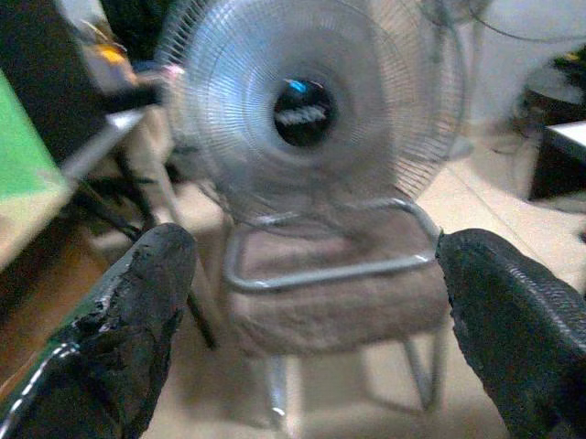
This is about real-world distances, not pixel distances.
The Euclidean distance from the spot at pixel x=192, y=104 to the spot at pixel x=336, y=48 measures 0.219 m.
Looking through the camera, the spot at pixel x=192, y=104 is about 0.546 m away.
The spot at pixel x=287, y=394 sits 0.900 m from the camera.
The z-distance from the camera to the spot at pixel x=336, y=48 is 0.479 m.
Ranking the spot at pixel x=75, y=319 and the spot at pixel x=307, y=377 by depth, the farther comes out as the spot at pixel x=307, y=377.
